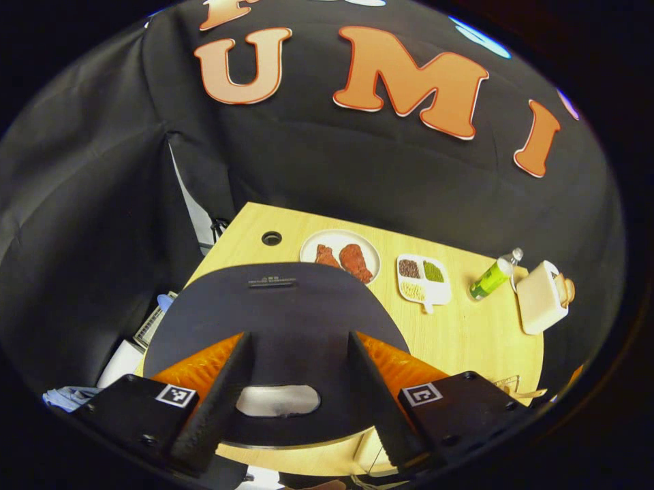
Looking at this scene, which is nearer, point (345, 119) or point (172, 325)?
point (172, 325)

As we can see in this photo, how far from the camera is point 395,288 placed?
0.497 metres

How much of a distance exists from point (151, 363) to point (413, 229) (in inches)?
28.96

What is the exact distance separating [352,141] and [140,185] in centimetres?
75.9

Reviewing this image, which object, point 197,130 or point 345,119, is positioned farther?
point 197,130

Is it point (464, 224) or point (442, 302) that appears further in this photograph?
point (464, 224)

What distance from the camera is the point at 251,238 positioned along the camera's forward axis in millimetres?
543

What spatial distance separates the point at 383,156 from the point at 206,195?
80.3cm

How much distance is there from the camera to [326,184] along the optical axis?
2.060 ft

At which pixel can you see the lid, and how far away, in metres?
(275, 320), 0.160 metres

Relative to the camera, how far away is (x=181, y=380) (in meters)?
0.066

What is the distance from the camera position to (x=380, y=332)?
160mm

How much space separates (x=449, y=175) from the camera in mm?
507

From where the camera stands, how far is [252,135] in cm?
55.3

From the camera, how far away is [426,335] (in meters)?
0.411

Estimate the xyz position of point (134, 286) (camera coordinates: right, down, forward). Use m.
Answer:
(-0.825, 0.206, 0.652)

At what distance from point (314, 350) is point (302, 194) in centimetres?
60.5

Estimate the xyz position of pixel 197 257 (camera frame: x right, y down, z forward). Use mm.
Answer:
(-800, 87, 1174)
